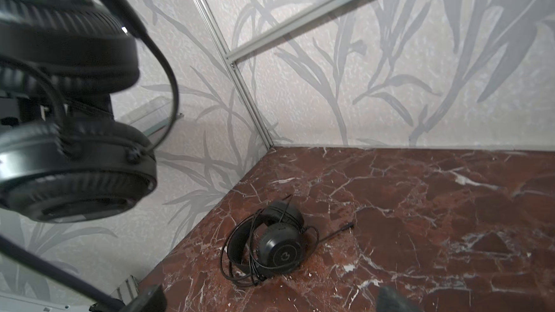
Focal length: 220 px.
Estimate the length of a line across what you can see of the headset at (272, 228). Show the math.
Actual size ≈ 15.6 cm
Edges: (258, 209), (299, 264)
Size in pixels = √((299 − 258)² + (264 − 209)²) = 69 px
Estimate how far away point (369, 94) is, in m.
0.61
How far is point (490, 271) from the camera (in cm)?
31.9
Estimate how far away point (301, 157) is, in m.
0.81
